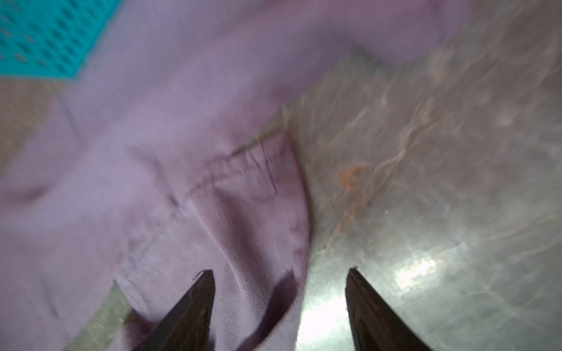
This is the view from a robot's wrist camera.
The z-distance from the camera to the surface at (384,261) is 12.3 cm.
